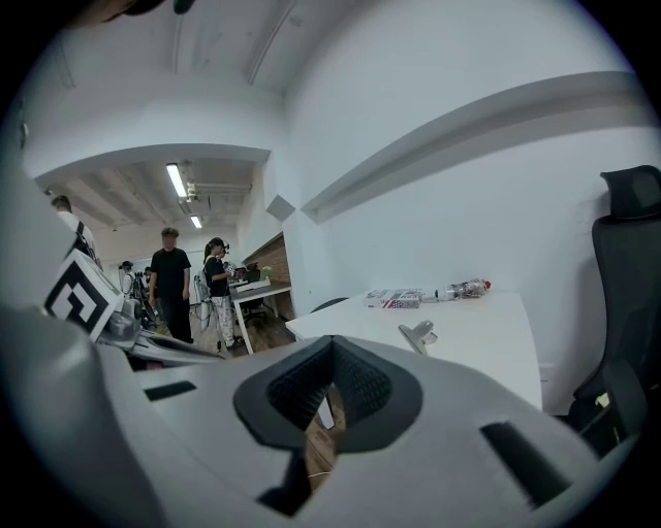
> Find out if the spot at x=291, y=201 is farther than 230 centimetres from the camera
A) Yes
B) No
B
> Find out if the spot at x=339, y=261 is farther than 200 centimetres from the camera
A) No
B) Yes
A
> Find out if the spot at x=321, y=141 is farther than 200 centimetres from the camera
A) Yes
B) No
B
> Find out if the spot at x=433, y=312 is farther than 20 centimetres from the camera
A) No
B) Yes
B
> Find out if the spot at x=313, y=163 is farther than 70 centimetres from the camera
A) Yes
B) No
A
